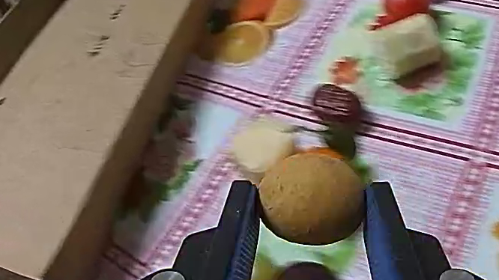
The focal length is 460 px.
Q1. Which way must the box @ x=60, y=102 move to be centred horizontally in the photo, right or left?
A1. right

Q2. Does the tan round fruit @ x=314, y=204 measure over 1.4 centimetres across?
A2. yes

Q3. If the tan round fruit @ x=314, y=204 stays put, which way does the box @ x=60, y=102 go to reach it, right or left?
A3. right

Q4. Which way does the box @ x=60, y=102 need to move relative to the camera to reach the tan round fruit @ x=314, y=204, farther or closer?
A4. closer

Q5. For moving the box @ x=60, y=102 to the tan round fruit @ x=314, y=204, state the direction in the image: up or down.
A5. down

